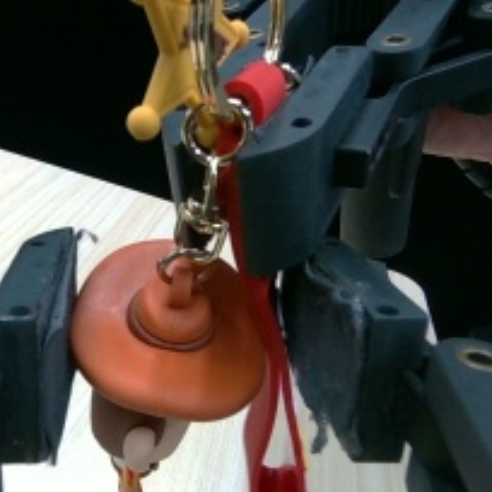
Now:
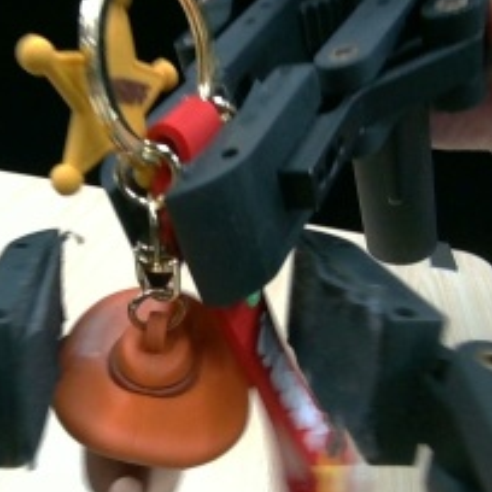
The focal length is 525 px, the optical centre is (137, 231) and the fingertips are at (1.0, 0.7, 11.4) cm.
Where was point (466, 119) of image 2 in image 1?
[451, 126]
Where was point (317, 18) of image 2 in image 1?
[347, 5]
